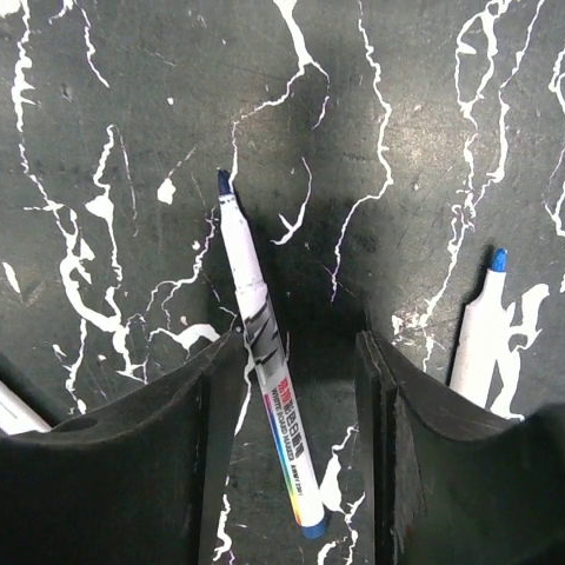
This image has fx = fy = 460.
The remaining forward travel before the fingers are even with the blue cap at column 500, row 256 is 13 millimeters.
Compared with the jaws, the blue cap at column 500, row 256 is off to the right.
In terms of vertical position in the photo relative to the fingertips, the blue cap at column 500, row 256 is further up.
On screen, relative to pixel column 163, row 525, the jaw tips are higher.
